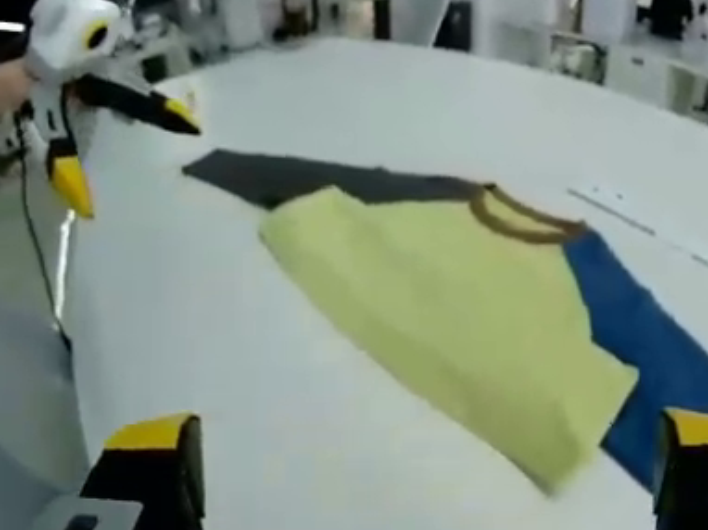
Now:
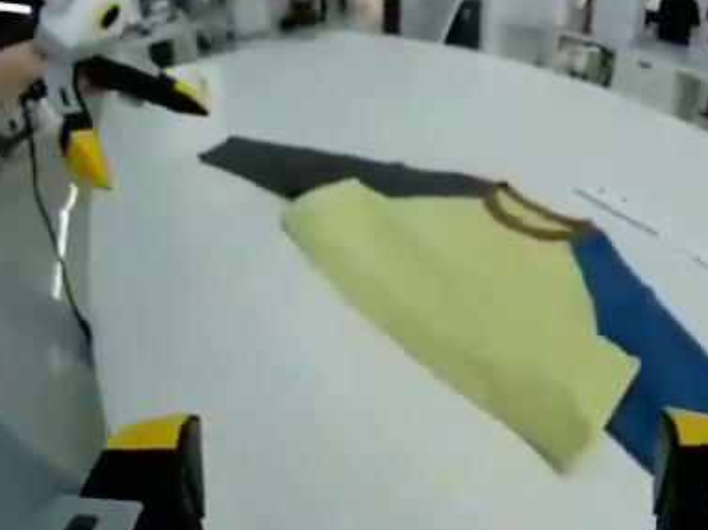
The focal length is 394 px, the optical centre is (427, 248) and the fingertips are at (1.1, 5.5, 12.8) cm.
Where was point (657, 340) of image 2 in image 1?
[655, 342]
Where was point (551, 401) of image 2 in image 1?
[538, 413]
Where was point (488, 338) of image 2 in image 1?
[472, 349]
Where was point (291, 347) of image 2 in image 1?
[266, 362]
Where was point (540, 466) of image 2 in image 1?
[528, 488]
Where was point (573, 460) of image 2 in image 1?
[564, 481]
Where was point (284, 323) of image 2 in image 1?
[259, 337]
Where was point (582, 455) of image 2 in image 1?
[574, 475]
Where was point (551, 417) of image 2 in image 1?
[538, 433]
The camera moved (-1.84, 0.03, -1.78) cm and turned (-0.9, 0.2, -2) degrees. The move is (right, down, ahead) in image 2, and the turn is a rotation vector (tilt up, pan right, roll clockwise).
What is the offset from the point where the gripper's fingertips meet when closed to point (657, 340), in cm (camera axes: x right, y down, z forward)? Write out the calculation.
Same point in image 1: (655, 342)
Lens distortion: too large to triangulate
Depth by eye ≈ 29.2 cm
Right of the camera ≈ 19.8 cm
Down from the camera ≈ 8.0 cm
Offset = (right, down, depth) - fingertips = (19.8, 8.0, 29.2) - (1.1, 5.5, 12.8) = (18.7, 2.5, 16.4) cm
Between the fingers? no
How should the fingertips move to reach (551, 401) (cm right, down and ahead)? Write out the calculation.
Same point in image 1: (538, 413)
Lens distortion: too large to triangulate
Depth by eye ≈ 24.8 cm
Right of the camera ≈ 8.6 cm
Down from the camera ≈ 10.6 cm
Offset = (right, down, depth) - fingertips = (8.6, 10.6, 24.8) - (1.1, 5.5, 12.8) = (7.5, 5.1, 12.0) cm
Between the fingers? no
